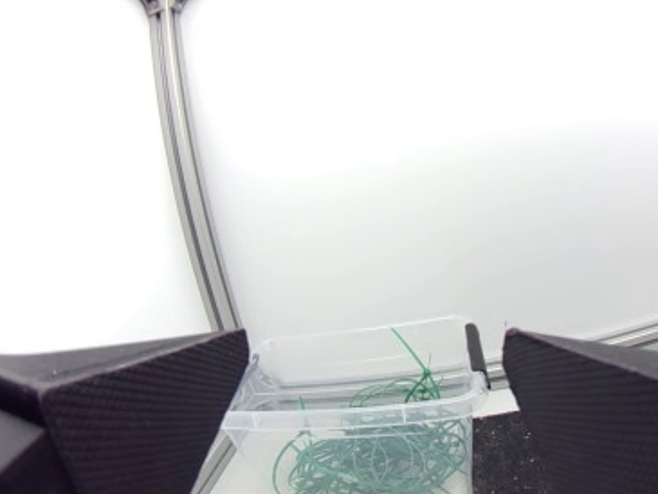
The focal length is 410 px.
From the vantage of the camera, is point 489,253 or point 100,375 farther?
point 489,253

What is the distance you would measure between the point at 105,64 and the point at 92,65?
0.028 metres

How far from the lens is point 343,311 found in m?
0.651

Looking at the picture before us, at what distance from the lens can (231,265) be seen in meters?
0.679

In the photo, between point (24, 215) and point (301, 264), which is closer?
point (24, 215)

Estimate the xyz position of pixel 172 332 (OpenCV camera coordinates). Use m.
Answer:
(-0.233, 0.126, 0.565)

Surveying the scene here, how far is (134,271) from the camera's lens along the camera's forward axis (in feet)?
1.672

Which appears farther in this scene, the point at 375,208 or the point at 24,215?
the point at 375,208

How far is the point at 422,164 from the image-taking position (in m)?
0.571

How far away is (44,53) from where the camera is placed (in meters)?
0.362

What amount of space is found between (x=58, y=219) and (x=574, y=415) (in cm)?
48.6

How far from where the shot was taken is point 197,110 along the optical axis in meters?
0.633

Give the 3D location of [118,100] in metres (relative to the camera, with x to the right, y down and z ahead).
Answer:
(-0.307, -0.204, 0.504)

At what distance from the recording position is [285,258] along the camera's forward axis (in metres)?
0.653

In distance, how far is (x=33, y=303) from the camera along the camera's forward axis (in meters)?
0.340

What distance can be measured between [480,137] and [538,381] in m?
0.535

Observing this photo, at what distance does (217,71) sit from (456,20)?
384 millimetres
